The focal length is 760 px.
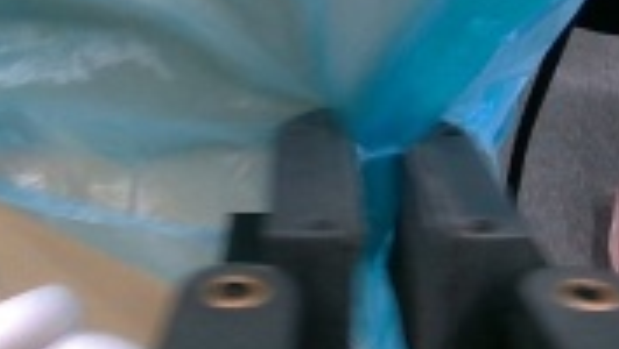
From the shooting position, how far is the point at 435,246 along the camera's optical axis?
8.5cm

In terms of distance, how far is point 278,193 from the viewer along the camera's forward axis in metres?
0.09

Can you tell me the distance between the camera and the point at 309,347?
0.08 metres

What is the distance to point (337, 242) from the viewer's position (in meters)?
0.08

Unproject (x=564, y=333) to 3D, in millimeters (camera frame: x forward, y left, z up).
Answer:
(68, -23, -14)

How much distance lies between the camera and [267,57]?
125 millimetres

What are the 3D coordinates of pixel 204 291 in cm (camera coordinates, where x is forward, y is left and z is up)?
(7.6, 1.0, -1.2)

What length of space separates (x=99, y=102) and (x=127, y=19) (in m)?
0.02

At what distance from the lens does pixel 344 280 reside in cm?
8.4

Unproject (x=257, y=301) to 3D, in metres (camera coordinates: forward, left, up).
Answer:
(0.074, 0.005, -0.012)

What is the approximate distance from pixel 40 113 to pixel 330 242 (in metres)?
0.07

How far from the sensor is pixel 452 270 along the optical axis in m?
0.08

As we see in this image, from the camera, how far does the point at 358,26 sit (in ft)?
0.38

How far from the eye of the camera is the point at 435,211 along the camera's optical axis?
89 millimetres
